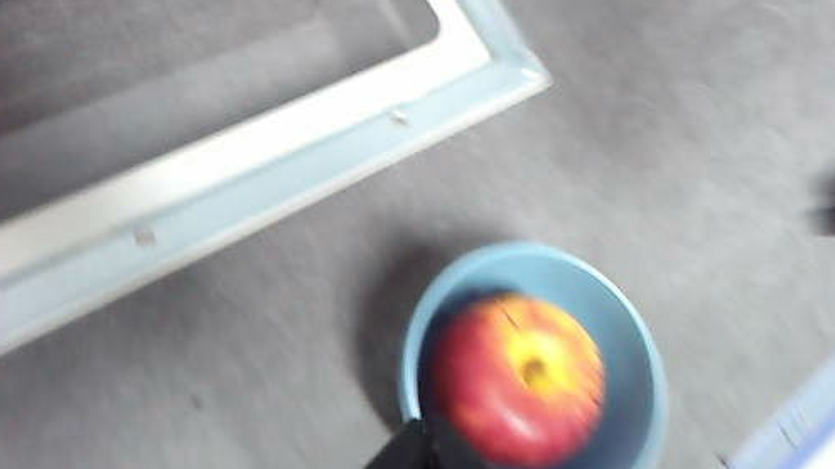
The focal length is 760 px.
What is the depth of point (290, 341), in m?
0.345
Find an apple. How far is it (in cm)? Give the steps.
Position in the image: (517, 370)
Opposite edges: (459, 314), (583, 444)
Size in pixels = √((583 - 459)² + (444 - 314)²) = 180 px
Actual size ≈ 7.6 cm
Depth = focal length · actual size / size in pixels = 760 · 7.6 / 180 = 32.1 cm
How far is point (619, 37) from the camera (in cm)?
46.3
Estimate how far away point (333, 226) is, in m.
0.367
